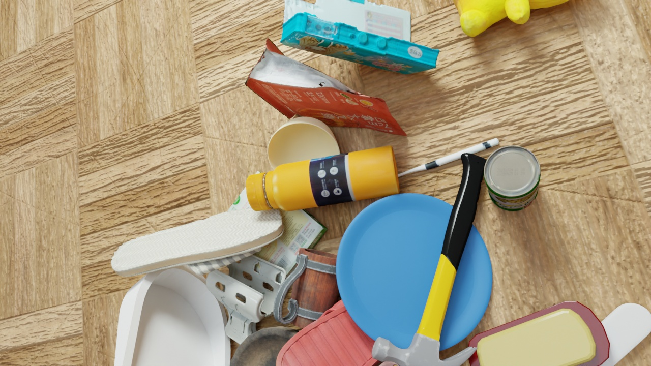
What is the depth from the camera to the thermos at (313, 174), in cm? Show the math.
Edge pixels: (246, 194), (397, 169)
Physical span across the line of sight ≈ 23.9 cm
Apparent span = √((397 − 246)² + (194 − 169)²) = 153 px
Focal length ≈ 470 px
Depth = focal length × physical span / apparent span = 470 × 23.9 / 153 = 73.4 cm
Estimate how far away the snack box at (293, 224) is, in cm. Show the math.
Edge pixels: (240, 192), (313, 246)
Physical span across the line of sight ≈ 15.8 cm
Apparent span = √((313 − 240)² + (246 − 192)²) = 91 px
Depth = focal length × physical span / apparent span = 470 × 15.8 / 91 = 81.6 cm
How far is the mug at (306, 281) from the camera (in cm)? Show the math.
Edge pixels: (302, 248), (302, 328)
Physical span across the line of sight ≈ 12.2 cm
Apparent span = 328 − 248 = 80 px
Depth = focal length × physical span / apparent span = 470 × 12.2 / 80 = 71.7 cm
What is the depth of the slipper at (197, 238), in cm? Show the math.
Edge pixels: (110, 261), (282, 222)
Physical span across the line of sight ≈ 28.2 cm
Apparent span = √((282 − 110)² + (261 − 222)²) = 176 px
Depth = focal length × physical span / apparent span = 470 × 28.2 / 176 = 75.3 cm
